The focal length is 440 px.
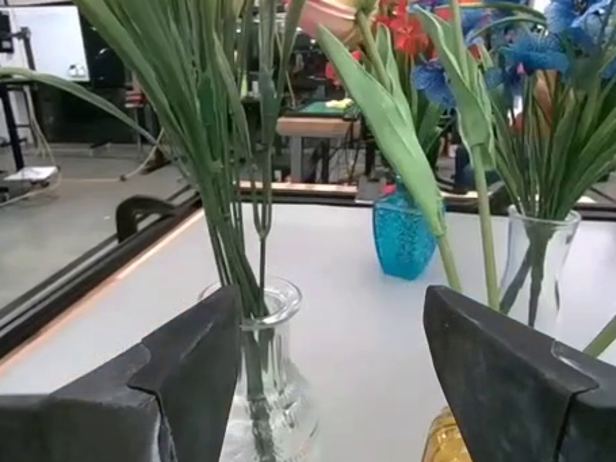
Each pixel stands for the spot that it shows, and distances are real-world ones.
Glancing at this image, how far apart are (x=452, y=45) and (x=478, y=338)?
0.608 ft

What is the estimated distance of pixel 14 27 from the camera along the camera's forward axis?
11.069 feet

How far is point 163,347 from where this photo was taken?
7.2 centimetres

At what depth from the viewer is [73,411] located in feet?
0.129

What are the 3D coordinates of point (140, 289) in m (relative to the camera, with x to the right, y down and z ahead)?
(-0.194, 0.067, 0.500)

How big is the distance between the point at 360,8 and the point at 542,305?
0.253m

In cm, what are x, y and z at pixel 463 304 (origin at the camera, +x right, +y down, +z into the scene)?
(3.3, 1.5, 9.4)

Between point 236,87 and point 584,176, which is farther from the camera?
point 584,176

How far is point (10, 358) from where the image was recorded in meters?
0.376

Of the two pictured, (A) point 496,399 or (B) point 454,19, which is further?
(B) point 454,19

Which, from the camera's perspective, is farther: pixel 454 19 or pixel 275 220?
pixel 275 220

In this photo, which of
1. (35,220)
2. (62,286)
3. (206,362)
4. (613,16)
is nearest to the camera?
(206,362)

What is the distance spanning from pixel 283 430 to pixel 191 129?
0.157 m

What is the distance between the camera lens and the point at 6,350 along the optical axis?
1.239 feet

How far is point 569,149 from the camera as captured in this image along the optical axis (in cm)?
29.7

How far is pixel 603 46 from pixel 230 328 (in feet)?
0.900

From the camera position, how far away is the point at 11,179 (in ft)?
11.687

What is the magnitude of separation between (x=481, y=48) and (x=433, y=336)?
27.6 centimetres

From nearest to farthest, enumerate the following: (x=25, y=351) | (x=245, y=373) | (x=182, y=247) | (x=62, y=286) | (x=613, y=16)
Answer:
(x=245, y=373)
(x=613, y=16)
(x=25, y=351)
(x=62, y=286)
(x=182, y=247)

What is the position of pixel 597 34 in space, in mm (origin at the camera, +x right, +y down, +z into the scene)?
(164, -111, 252)

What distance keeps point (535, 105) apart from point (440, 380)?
263 mm

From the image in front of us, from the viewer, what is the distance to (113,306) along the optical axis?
0.464 m

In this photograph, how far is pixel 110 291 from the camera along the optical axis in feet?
1.613
